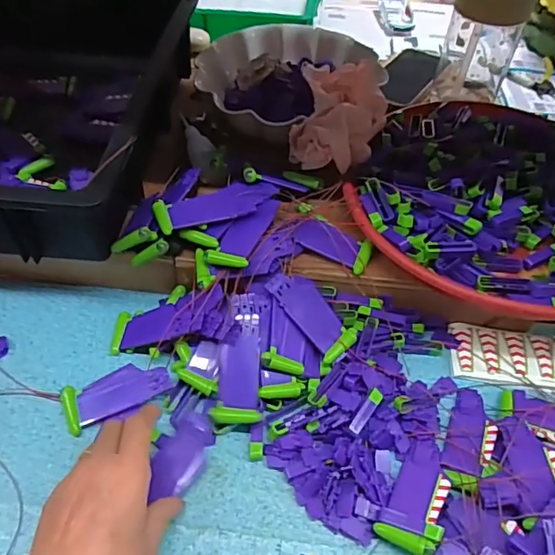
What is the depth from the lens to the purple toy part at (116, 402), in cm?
43.0
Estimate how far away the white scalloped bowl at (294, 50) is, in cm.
62.0
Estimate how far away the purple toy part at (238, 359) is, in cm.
42.4
